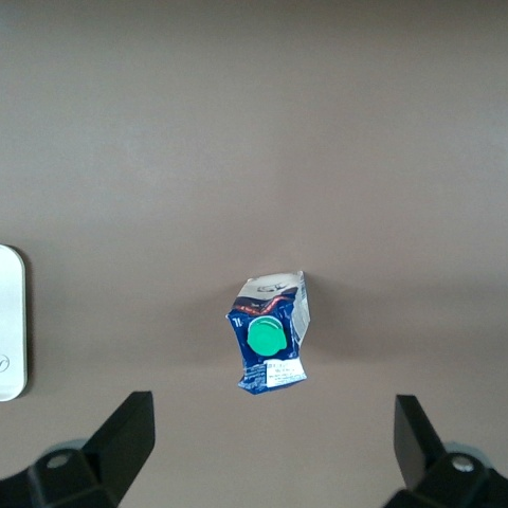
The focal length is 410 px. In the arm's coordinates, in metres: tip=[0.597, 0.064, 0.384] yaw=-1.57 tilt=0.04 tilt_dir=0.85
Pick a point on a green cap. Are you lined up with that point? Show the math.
Green cap: pixel (266, 338)
Going straight down, the gripper lands at: (300, 284)
Gap right in the picture ≈ -0.027 m
Gap up in the picture ≈ -0.028 m
Picture right, in the arm's axes = (cos(yaw), sin(yaw)) = (cos(-1.57), sin(-1.57)) = (0.001, -1.000)
Picture up, in the arm's axes = (-sin(yaw), cos(yaw)) = (1.000, 0.001)
Move = gap right × picture right + gap up × picture up = -0.027 × (0.001, -1.000) + (-0.028) × (1.000, 0.001) = (-0.028, 0.027) m
New position = tip + move = (0.597, 0.064) + (-0.028, 0.027) = (0.569, 0.091) m
Length of the move = √((-0.028)² + 0.027²) = 0.039 m
Lined up (within 0.02 m)? 0.039 ≥ 0.02, so no
